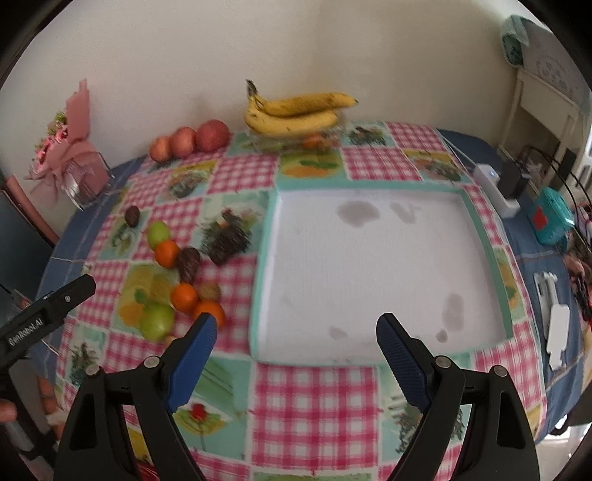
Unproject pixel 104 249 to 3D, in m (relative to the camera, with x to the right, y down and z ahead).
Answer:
(-0.377, -0.010, 0.332)

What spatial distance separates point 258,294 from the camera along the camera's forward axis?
8.92 inches

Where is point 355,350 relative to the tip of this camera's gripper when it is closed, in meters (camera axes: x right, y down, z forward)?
(0.058, 0.057, 0.074)

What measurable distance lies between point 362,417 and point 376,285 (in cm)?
14.0

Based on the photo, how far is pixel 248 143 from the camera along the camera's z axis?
443 mm

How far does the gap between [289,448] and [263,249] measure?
0.21m

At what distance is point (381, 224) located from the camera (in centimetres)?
27.6

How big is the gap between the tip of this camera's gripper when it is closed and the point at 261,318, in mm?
108

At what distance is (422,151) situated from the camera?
368 millimetres

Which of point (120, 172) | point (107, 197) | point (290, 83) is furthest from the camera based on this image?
point (120, 172)

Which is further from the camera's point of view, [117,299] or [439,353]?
[117,299]

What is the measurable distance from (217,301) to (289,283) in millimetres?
88

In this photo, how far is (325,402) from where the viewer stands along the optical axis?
7.05 inches

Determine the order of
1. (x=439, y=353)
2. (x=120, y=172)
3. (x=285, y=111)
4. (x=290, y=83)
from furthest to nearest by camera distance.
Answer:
(x=120, y=172) > (x=290, y=83) > (x=285, y=111) > (x=439, y=353)

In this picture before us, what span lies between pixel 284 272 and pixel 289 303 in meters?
0.04

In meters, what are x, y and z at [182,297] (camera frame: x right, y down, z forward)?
(-0.126, 0.048, 0.229)

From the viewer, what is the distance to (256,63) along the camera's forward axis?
35.1cm

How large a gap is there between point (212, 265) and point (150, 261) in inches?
4.67

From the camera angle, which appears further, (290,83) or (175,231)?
(290,83)

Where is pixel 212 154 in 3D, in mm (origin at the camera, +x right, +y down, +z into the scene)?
(-180, -219, 441)

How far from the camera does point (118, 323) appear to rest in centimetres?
24.6

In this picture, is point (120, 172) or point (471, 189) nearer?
point (471, 189)

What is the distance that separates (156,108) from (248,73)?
0.26 metres

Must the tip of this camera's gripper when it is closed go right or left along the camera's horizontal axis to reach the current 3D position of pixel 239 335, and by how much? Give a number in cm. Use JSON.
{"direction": "left", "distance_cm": 6.1}

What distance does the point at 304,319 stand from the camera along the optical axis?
0.23m

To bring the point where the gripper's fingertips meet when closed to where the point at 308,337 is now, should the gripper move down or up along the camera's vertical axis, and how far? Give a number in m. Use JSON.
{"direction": "down", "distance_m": 0.046}

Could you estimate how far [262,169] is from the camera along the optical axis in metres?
0.37
